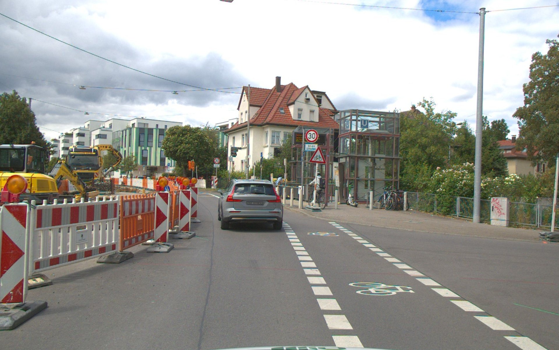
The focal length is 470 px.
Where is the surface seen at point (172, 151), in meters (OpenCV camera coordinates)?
(-13.06, -2.30, 55.13)

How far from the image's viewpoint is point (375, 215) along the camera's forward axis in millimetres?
20016

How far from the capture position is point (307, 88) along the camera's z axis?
5701cm

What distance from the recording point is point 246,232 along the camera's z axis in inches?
533

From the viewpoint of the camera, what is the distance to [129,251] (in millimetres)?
9214

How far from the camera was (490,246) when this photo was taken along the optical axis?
1229cm

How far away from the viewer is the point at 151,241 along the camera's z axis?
34.3ft

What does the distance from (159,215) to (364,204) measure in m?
17.1

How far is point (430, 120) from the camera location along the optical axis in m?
40.1

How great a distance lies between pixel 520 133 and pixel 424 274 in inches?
1808

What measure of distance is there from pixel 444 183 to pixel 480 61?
17.6ft

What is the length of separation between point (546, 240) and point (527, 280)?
24.8ft

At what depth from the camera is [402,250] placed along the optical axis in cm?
1084

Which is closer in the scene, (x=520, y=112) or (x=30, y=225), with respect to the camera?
(x=30, y=225)

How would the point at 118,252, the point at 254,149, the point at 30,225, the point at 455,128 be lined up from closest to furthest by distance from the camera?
the point at 30,225 < the point at 118,252 < the point at 455,128 < the point at 254,149

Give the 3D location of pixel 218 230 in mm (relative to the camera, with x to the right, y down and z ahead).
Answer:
(-1939, 1642, 13899)

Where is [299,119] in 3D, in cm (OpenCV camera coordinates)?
(182, -597, 5641)

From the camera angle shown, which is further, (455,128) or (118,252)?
(455,128)

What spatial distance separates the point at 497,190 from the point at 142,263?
55.8ft

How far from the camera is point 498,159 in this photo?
71.4 meters

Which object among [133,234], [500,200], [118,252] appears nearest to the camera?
[118,252]

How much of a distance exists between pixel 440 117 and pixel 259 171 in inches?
671

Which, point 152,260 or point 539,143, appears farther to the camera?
point 539,143
